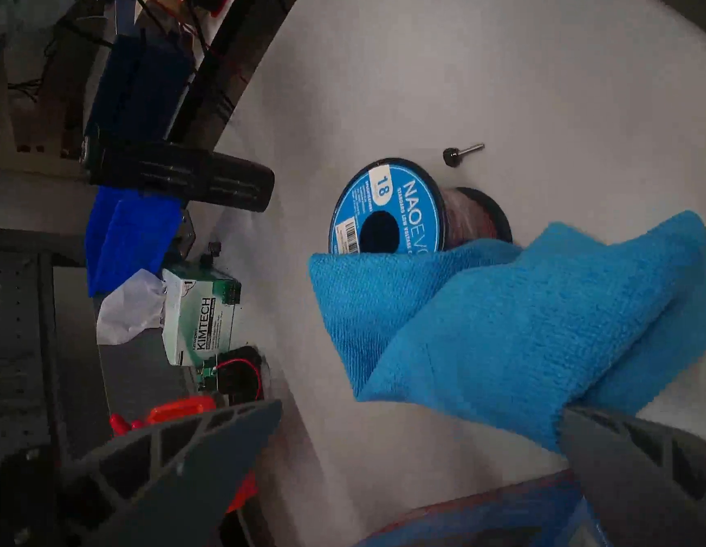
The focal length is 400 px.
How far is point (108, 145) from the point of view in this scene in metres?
0.376

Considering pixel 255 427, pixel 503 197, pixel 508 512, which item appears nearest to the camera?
pixel 255 427

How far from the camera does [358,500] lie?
1.197 feet

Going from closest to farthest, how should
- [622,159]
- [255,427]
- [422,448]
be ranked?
1. [255,427]
2. [622,159]
3. [422,448]

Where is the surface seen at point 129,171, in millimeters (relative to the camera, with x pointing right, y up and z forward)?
(-222, 101, 395)

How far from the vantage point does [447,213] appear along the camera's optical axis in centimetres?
21.6

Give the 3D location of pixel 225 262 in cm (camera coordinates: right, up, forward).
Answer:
(-18.4, 1.6, 58.3)

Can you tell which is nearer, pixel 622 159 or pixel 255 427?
pixel 255 427

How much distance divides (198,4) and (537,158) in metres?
0.670

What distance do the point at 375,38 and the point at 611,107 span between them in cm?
25.0

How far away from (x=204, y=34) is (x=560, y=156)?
68.8 centimetres

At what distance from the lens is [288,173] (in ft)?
1.571

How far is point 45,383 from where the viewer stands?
440 mm

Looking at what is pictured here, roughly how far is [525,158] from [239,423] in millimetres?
256

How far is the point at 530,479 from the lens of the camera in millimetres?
247

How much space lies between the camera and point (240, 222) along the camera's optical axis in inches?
21.95

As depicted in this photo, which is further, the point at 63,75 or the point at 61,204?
the point at 63,75

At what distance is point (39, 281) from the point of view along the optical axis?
520 mm

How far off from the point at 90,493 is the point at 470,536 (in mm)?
185

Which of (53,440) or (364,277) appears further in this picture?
(53,440)

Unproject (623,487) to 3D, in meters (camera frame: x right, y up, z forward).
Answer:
(0.054, -0.043, 0.066)

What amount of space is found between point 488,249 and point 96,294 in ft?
1.687

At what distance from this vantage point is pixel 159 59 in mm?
667
